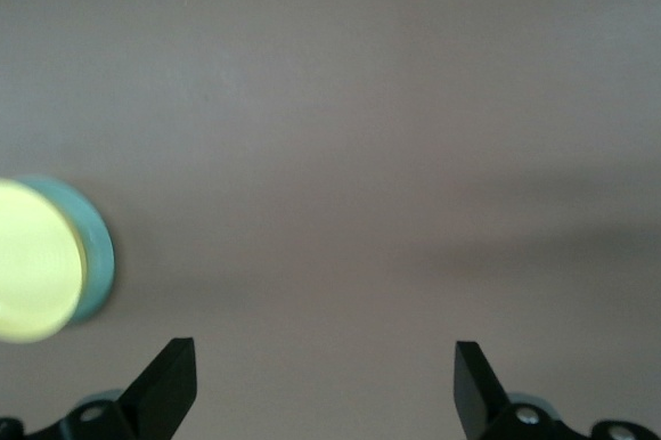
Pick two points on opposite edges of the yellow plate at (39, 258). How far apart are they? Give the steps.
Physical span: about 16.7 cm
Edges: (38, 194), (38, 339)
Apparent span = 339 - 194 = 145 px
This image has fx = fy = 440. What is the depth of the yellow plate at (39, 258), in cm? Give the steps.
Distance = focal length * physical span / apparent span = 440 * 16.7 / 145 = 50.7 cm
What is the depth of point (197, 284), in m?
0.531
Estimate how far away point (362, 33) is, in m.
0.466
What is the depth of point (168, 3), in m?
0.481
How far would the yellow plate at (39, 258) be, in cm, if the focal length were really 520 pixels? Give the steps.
Distance = focal length * physical span / apparent span = 520 * 16.7 / 145 = 59.9 cm
